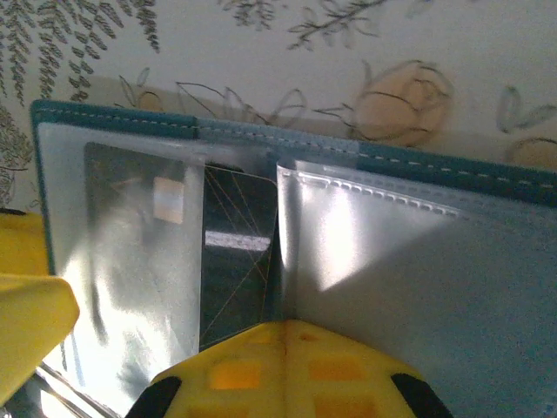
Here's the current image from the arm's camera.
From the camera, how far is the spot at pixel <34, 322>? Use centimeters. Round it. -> 9 cm
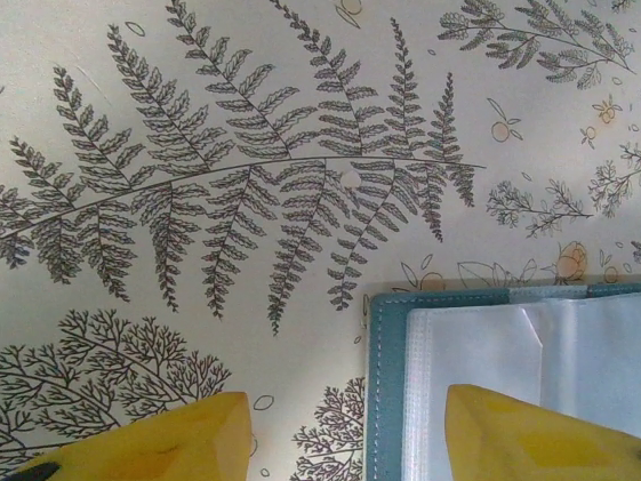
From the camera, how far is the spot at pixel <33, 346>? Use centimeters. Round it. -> 11 cm
